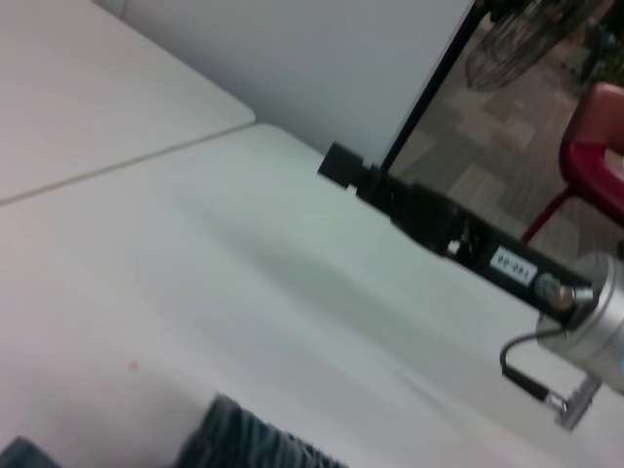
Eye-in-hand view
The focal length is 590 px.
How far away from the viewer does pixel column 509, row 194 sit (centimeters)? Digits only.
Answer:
273.3
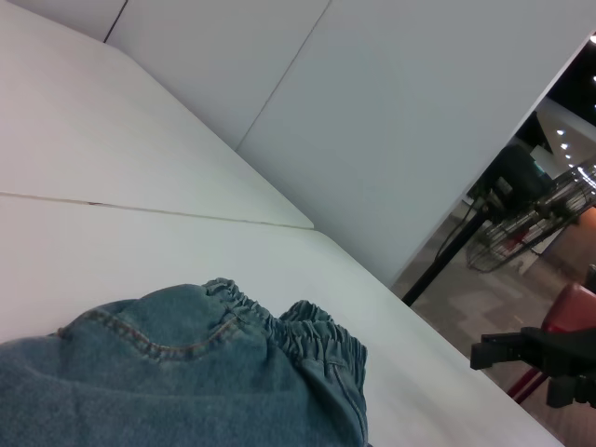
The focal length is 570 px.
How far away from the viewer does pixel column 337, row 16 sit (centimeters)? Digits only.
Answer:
99.2
